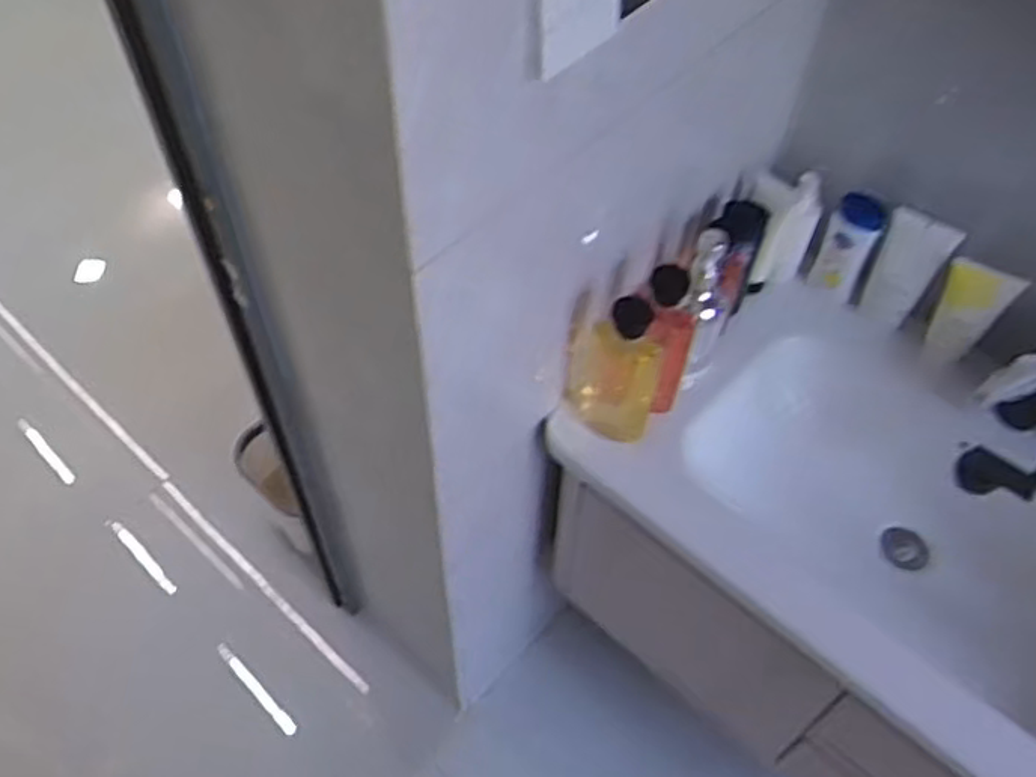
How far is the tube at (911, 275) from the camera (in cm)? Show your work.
Endpoints: (933, 218), (885, 325)
True size ≈ 15.1 cm
Apparent size = √((933 − 885)² + (325 − 218)²) = 117 px
Focal length ≈ 910 px
Distance from the camera = focal length × true size ÷ apparent size = 910 × 15.1 ÷ 117 = 117.4 cm
